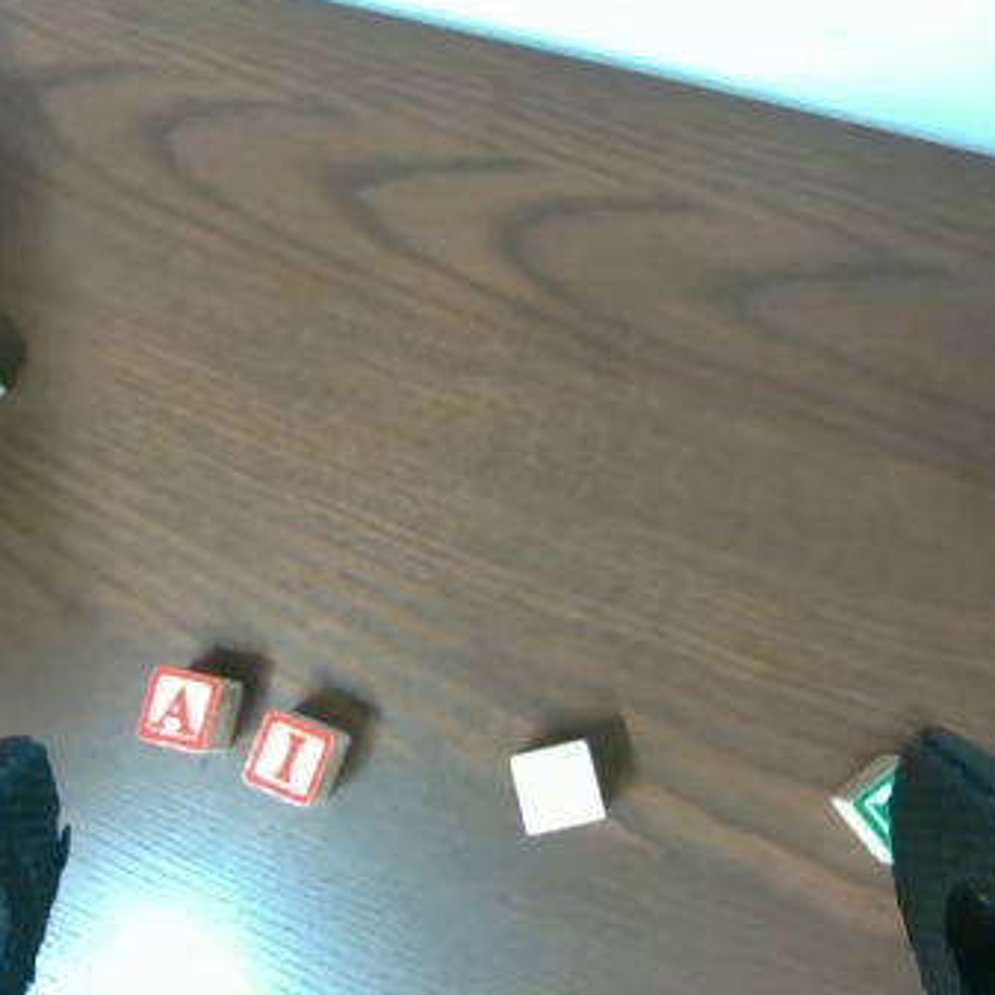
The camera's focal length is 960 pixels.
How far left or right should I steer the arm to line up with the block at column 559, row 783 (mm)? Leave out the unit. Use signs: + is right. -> 37
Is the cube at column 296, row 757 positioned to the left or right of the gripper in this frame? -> left
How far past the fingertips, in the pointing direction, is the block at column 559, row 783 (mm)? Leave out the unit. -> 212
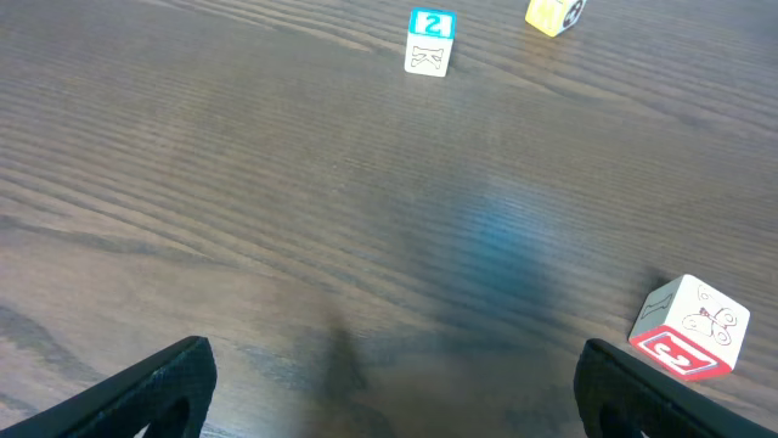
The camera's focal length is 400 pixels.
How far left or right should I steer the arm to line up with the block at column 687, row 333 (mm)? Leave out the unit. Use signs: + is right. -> 123
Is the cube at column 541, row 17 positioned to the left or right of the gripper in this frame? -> right
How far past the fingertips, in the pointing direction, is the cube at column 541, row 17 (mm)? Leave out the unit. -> 273
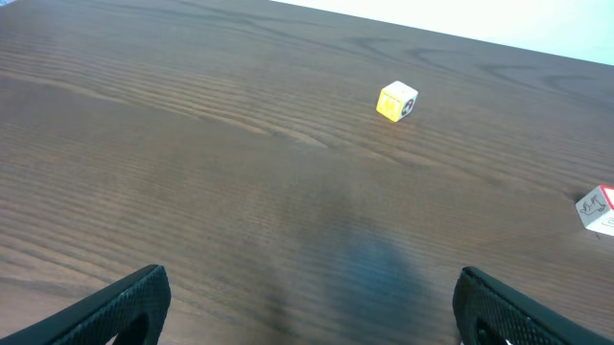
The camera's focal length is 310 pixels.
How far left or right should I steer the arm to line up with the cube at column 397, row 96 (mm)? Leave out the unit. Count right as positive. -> 96
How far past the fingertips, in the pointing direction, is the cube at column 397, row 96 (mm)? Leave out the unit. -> 272
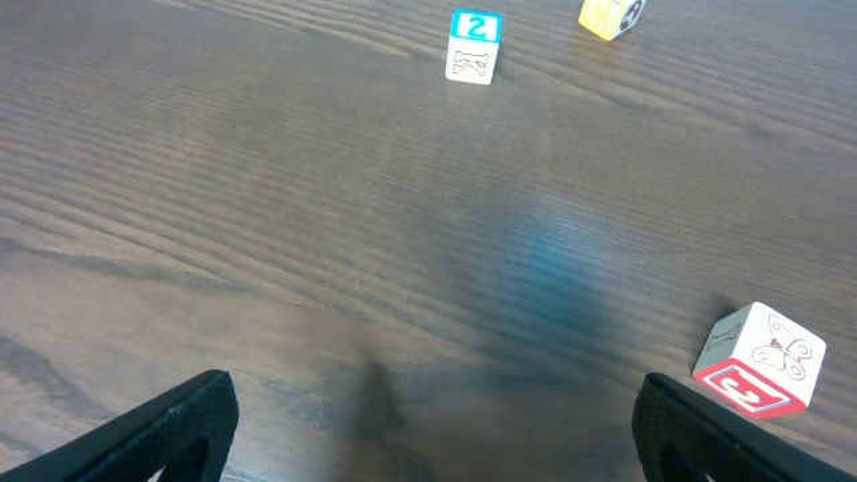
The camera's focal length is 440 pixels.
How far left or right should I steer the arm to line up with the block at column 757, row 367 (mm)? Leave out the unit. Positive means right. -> 123
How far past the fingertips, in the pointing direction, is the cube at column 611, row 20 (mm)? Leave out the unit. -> 264
